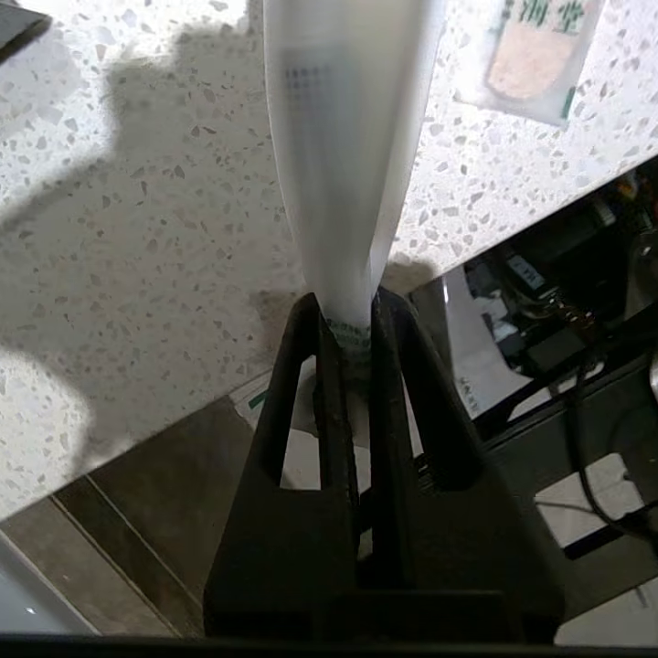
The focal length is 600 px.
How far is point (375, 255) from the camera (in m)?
0.109
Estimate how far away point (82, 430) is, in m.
0.230
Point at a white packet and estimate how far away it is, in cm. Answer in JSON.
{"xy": [531, 35], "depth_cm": 18.8}
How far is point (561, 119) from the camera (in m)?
0.197
